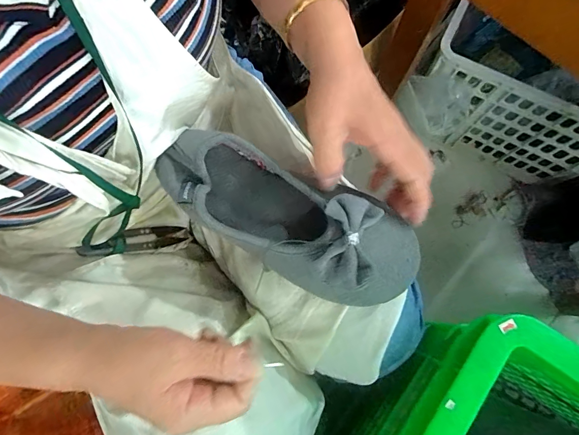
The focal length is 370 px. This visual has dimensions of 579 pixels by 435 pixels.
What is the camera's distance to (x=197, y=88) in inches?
11.54

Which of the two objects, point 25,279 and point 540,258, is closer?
point 25,279

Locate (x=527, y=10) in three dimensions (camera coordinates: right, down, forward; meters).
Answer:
(0.241, -0.209, 0.376)

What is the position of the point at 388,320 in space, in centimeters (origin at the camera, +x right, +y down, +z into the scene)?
(8.4, 8.7, 31.5)

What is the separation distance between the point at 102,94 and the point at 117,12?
0.168 ft

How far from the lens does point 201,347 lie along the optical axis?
0.251 metres

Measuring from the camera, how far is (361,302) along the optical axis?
0.307 m

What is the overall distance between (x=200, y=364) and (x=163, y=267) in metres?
0.160

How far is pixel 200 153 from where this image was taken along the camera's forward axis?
0.980ft

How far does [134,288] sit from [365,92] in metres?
0.271

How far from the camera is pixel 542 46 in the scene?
0.396 m

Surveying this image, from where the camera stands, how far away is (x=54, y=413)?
695mm

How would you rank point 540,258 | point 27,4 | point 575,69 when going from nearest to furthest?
point 27,4 < point 575,69 < point 540,258

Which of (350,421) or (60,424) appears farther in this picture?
(60,424)

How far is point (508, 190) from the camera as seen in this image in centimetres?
84.1

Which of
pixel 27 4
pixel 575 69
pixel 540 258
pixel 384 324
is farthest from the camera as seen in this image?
pixel 540 258

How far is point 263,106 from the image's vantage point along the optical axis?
0.402 m

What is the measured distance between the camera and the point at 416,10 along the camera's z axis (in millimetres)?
481

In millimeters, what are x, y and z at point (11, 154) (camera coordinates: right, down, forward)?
(-154, -35, 206)

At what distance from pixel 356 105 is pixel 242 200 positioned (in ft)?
0.425

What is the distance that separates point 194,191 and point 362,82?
0.156 meters

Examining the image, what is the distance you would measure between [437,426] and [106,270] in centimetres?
31.4
